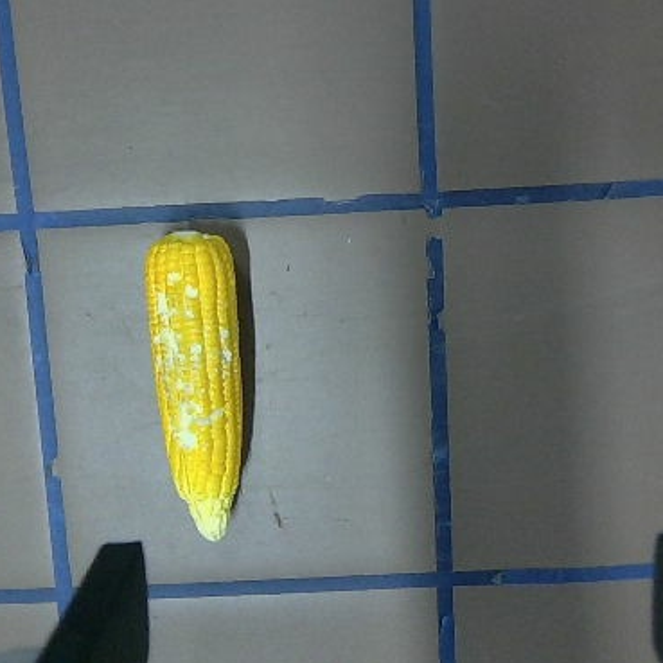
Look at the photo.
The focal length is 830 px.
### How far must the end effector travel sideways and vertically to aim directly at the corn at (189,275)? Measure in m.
0.088 to the left, 0.017 up

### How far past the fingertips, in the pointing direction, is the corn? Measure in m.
0.284

